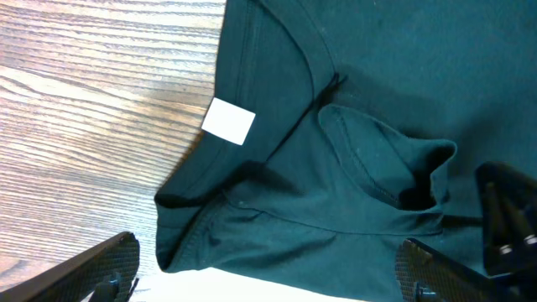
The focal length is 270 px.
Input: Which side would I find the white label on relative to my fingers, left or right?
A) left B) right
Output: A
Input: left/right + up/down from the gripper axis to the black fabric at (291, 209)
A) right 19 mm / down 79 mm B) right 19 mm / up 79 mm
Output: A
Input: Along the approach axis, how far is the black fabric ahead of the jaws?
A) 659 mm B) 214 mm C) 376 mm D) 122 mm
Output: D
